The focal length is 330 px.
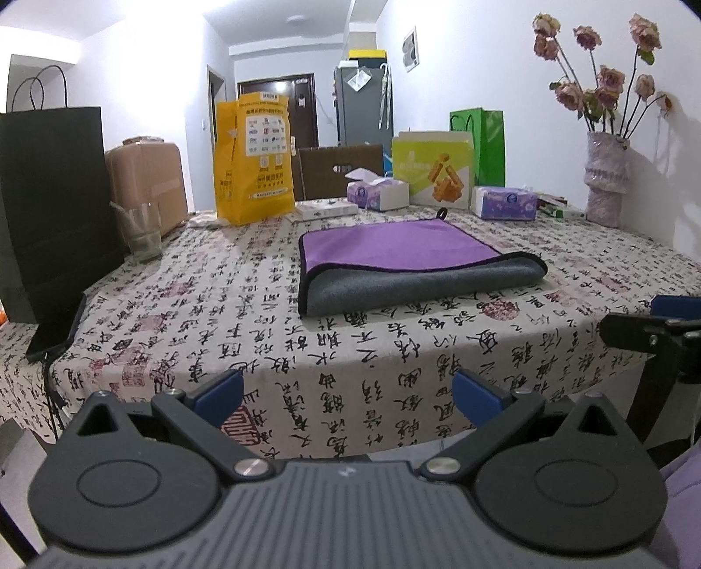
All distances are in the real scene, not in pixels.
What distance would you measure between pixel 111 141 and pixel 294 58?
3.226 m

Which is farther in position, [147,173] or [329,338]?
[147,173]

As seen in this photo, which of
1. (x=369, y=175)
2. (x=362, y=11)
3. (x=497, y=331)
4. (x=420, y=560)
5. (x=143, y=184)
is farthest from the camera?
(x=362, y=11)

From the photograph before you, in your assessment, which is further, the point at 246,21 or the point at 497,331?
the point at 246,21

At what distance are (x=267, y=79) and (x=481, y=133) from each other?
4.721 m

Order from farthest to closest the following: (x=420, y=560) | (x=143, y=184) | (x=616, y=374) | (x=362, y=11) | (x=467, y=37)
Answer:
(x=362, y=11) > (x=467, y=37) > (x=143, y=184) > (x=616, y=374) > (x=420, y=560)

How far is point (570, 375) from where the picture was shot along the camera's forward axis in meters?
0.289

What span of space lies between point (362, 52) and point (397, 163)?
9.982 ft

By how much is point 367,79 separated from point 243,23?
6.317 feet

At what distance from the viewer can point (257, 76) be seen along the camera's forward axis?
13.430 ft

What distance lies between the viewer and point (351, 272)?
343mm

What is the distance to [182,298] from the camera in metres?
0.378

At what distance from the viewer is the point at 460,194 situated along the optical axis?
2.481 feet

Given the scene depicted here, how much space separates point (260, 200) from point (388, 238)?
0.360 meters

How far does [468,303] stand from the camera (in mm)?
326

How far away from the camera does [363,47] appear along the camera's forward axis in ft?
10.531

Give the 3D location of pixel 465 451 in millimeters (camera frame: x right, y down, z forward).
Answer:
(26, 35, 63)

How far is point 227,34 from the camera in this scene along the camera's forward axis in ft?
10.316

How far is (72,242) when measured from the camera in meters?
0.394

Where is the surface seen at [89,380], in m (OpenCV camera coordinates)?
(-0.253, 0.086, 0.237)

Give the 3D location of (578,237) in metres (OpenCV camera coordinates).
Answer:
(0.469, -0.113, 0.543)

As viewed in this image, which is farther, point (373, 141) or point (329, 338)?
point (373, 141)

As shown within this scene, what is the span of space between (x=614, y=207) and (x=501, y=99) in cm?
86.1
